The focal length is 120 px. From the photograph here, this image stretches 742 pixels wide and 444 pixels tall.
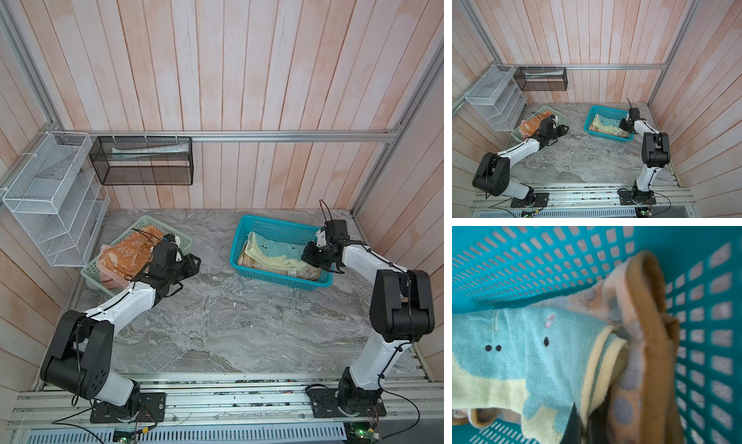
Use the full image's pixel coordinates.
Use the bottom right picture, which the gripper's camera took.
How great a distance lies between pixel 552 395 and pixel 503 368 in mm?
71

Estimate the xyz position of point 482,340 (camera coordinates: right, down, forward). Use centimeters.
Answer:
(-13.9, 0.7, 13.3)

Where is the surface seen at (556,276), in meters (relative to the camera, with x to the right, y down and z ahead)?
(-0.045, -0.059, 0.127)

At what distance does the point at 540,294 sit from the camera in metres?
0.16

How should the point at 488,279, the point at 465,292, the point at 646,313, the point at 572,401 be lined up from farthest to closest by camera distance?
the point at 465,292, the point at 488,279, the point at 572,401, the point at 646,313

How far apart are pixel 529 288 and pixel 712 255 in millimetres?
168

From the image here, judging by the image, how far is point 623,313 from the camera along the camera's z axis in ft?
0.28

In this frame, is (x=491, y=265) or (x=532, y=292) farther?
(x=532, y=292)

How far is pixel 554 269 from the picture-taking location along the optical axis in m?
0.12

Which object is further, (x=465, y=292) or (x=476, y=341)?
(x=465, y=292)

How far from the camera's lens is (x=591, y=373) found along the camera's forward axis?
0.264 ft

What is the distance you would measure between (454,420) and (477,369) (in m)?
0.14

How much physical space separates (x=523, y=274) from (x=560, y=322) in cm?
7.2

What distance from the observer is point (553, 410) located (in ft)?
0.35

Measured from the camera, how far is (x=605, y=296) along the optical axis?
117mm

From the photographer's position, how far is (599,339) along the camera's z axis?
0.09 m

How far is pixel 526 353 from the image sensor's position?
0.396 ft
